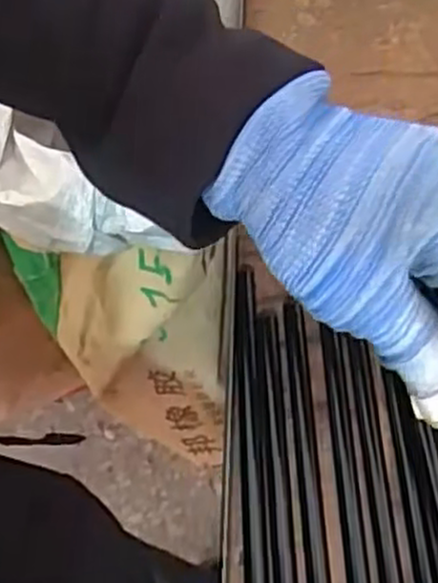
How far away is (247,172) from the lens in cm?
22.8

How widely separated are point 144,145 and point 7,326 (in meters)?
0.461

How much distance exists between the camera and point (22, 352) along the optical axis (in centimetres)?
73.1

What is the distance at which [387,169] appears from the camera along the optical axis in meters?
0.210

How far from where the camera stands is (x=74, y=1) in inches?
9.24

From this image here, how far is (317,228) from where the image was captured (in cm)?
21.8

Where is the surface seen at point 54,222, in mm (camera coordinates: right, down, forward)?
(-95, -43, 448)

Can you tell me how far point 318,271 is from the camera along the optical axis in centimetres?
22.3

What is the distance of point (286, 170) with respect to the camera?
0.729ft

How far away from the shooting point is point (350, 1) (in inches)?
15.97

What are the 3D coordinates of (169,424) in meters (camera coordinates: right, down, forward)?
(-0.042, 0.116, 0.731)

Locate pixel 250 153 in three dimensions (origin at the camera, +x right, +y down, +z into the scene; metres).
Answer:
(0.010, -0.043, 0.225)

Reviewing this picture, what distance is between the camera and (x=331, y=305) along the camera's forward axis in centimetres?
22.6
